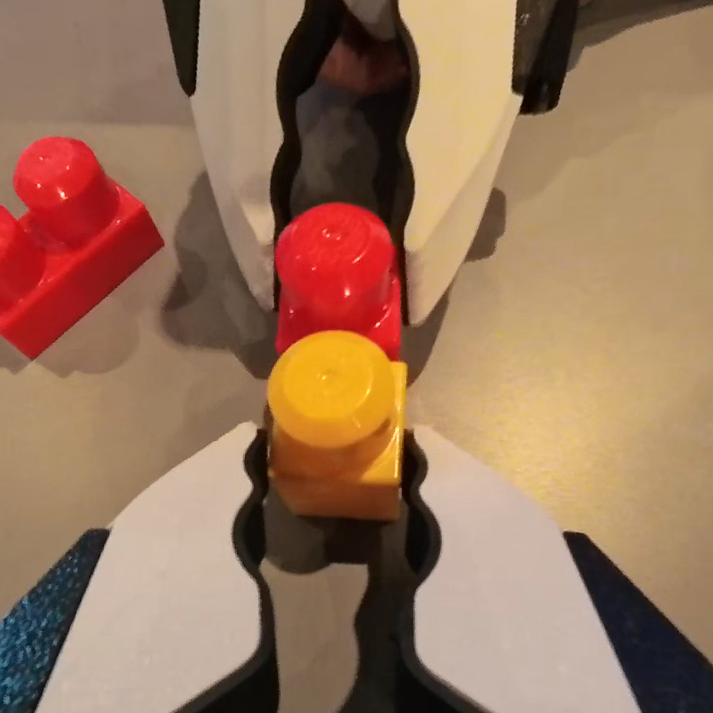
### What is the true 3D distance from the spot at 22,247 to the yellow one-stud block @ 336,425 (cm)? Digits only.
12.6

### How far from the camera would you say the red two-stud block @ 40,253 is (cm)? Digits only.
18.6

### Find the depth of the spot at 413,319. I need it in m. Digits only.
0.154

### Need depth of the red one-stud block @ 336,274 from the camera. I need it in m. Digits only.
0.131

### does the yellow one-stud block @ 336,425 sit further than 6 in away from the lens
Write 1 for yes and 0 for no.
0

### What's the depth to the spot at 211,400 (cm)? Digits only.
17.9

